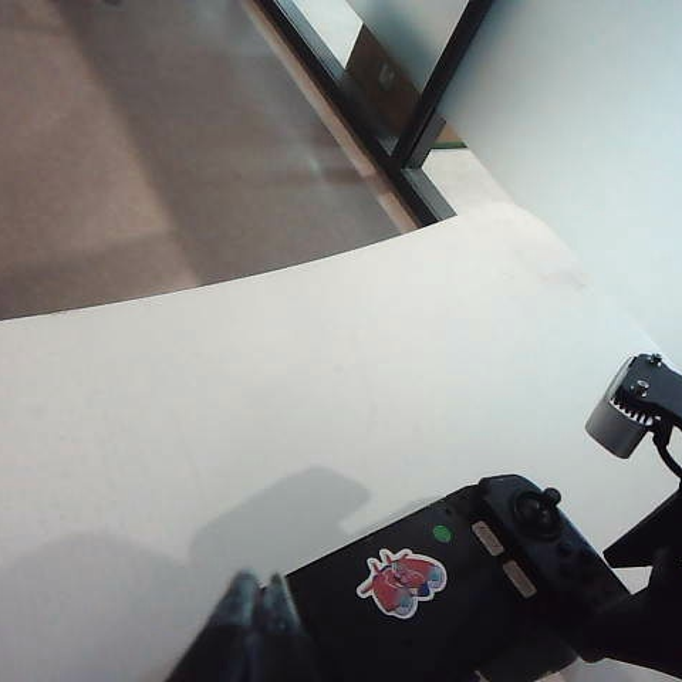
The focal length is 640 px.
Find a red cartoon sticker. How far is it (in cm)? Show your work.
Position in the image: (402, 578)
Edges: (369, 570), (433, 595)
Span in pixels = √((433 − 369)² + (595 − 570)²) = 69 px
True span ≈ 3.5 cm
Distance from the camera = focal length × true span / span in pixels = 640 × 3.5 / 69 = 32.5 cm
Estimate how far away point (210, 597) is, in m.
0.315
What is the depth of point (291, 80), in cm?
195.2
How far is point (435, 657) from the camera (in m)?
0.305
